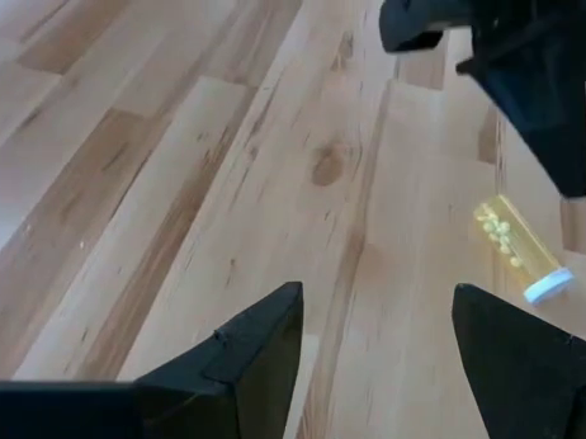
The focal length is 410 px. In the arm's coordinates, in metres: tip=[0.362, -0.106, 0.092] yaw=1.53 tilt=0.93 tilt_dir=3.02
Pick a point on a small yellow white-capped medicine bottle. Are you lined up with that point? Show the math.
Small yellow white-capped medicine bottle: at (544, 278)
Going straight down, the gripper lands at: (347, 390)
Error right in the image ≈ 0.104 m
Error up in the image ≈ 0.055 m
Image right, in the arm's axes = (cos(yaw), sin(yaw)) = (cos(1.53), sin(1.53)) = (0.041, 0.999)
Image up, in the arm's axes = (-sin(yaw), cos(yaw)) = (-0.999, 0.041)
Move = error right × image right + error up × image up = 0.104 × (0.041, 0.999) + 0.055 × (-0.999, 0.041) = (-0.051, 0.106) m
Goal = tip + move = (0.362, -0.106) + (-0.051, 0.106) = (0.311, 0.000) m
Length of the move = √((-0.051)² + 0.106²) = 0.118 m
Lined up (within 0.02 m)? 0.118 ≥ 0.02, so no
